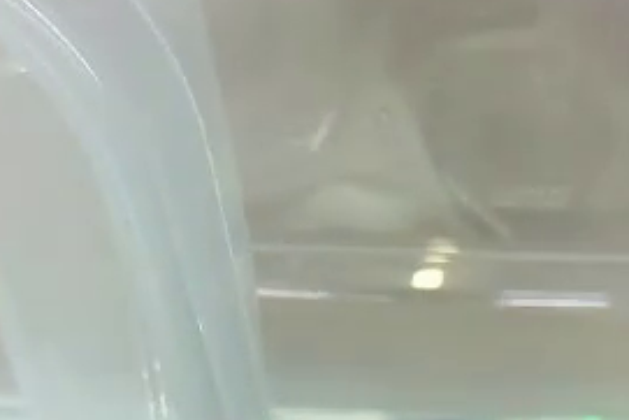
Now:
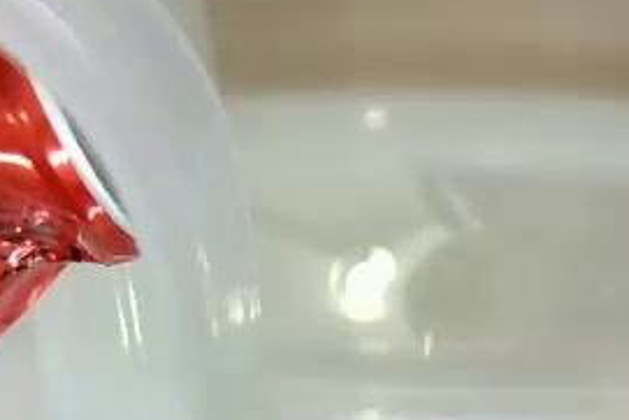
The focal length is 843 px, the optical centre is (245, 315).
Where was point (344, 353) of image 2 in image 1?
[363, 203]
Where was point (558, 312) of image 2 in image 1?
[626, 144]
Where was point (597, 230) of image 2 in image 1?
out of view
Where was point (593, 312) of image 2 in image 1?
out of view
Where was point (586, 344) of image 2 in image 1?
out of view
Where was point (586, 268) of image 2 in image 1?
out of view
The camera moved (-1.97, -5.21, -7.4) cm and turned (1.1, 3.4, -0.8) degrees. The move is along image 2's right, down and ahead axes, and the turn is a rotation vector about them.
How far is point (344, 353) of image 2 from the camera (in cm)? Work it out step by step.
In image 1: (363, 203)
Lens distortion: small
Corrected for the turn = (363, 203) rotated by (-1.1, -3.4, 0.8) degrees = (314, 221)
Disparity in y = 221 - 353 = -132 px
Pixels from centre = 221 - 315 = -94 px
Depth = (focal length · move down - pixels from centre · move ahead) / disparity = (843 · (-5.21) - (-94) · (-7.4)) / (-132) = (-4392.03 - 695.6) / (-132) = -5087.63 / (-132) = 38.5 cm
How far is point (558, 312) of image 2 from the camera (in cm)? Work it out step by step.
In image 1: (626, 144)
Lens distortion: too large to triangulate
Estimated depth ≈ 35.8 cm
